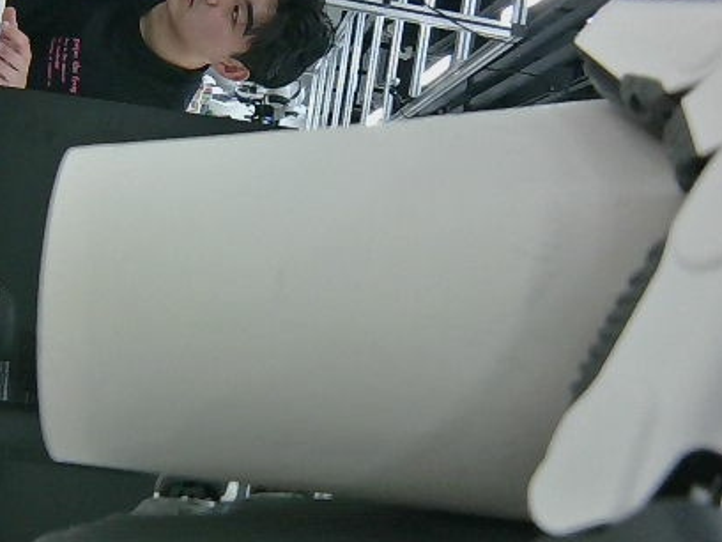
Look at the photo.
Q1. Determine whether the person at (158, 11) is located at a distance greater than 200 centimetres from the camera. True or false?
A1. False

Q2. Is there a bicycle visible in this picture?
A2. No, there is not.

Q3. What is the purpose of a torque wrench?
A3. A torque wrench is used to tighten a fastener to a specified torque.

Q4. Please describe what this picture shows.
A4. A smooth, off-white, cup-like object is held close to the camera by a white gripper with dark ridged pads, while a dark-haired person and a metal framework are visible in the background.

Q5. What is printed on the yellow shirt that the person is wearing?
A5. The person's shirt is black rather than yellow, and it bears small pink lettering.

